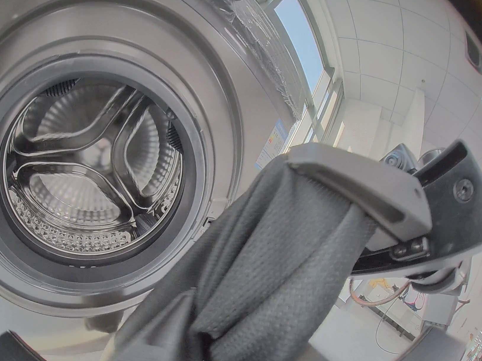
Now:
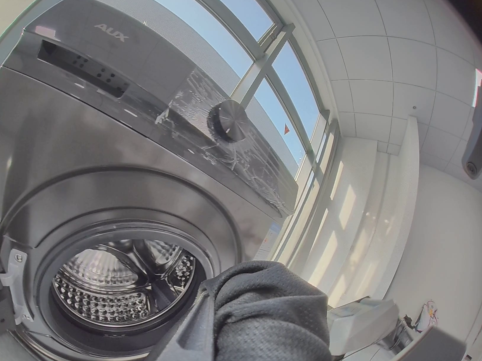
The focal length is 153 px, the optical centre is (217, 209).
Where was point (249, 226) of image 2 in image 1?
[251, 106]
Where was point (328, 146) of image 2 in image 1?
[331, 104]
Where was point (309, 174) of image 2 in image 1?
[308, 130]
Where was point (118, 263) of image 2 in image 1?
[96, 191]
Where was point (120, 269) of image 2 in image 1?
[99, 199]
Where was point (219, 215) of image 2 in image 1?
[214, 74]
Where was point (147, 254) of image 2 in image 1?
[130, 180]
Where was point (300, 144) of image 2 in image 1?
hidden
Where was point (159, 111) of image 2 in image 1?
out of view
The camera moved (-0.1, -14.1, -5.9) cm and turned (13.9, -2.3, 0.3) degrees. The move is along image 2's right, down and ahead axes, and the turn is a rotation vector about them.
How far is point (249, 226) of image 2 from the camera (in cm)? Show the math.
Match in image 1: (251, 106)
Lens distortion: too large to triangulate
Estimated depth ≈ 30.1 cm
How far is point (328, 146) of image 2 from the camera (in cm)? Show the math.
Match in image 1: (331, 104)
Lens distortion: too large to triangulate
Estimated depth ≈ 205.3 cm
